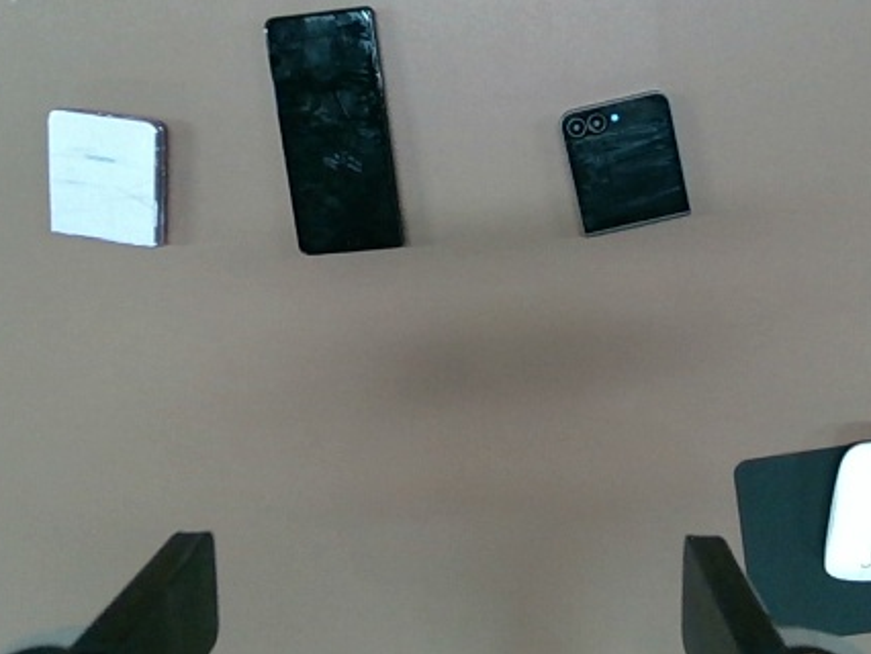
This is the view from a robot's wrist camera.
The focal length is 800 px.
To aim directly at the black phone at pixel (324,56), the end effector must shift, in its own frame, up.
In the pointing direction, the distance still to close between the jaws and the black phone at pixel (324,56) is 0.36 metres.
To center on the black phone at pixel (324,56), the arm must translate left.
